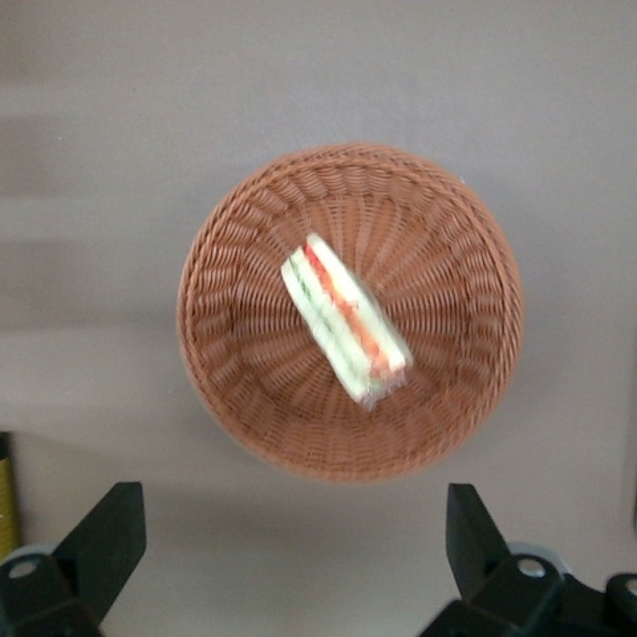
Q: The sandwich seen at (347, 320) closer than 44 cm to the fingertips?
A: yes
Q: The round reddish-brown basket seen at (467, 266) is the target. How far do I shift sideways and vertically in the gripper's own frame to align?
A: right 13.0 cm, then up 5.5 cm
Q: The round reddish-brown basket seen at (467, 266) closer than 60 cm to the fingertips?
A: yes
